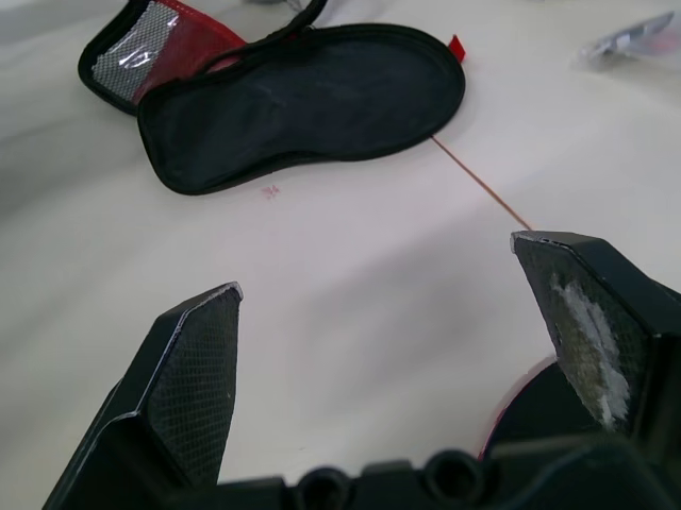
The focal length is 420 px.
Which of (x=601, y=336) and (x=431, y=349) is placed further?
(x=431, y=349)

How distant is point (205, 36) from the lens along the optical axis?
37.9 cm

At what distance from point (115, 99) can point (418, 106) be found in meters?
0.242

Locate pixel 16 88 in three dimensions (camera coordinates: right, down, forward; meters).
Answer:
(-0.256, -0.134, 0.333)

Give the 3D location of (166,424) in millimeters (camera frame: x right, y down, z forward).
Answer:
(-26, 26, 63)

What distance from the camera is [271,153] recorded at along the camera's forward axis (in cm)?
30.4

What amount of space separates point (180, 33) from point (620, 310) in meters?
0.421

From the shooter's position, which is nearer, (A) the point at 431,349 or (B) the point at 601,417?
(B) the point at 601,417

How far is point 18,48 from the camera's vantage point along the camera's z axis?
357 mm

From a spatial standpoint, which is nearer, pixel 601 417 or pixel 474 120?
pixel 601 417

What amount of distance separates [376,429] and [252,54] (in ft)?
1.065

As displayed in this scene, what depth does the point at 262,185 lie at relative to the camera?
0.290m

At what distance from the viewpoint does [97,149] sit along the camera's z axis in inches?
11.89

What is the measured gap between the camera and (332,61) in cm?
37.0

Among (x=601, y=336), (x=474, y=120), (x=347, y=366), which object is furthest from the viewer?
(x=474, y=120)

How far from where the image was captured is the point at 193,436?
0.228 feet

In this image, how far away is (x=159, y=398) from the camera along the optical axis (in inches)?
2.47

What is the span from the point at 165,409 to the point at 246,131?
28.0 centimetres

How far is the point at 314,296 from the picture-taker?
0.241 meters

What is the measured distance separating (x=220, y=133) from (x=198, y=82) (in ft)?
0.212

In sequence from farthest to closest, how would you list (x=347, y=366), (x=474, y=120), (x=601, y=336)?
1. (x=474, y=120)
2. (x=347, y=366)
3. (x=601, y=336)

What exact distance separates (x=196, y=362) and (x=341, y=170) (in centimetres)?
24.3

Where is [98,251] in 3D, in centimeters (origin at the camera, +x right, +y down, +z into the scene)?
(-14.7, -0.2, 25.8)
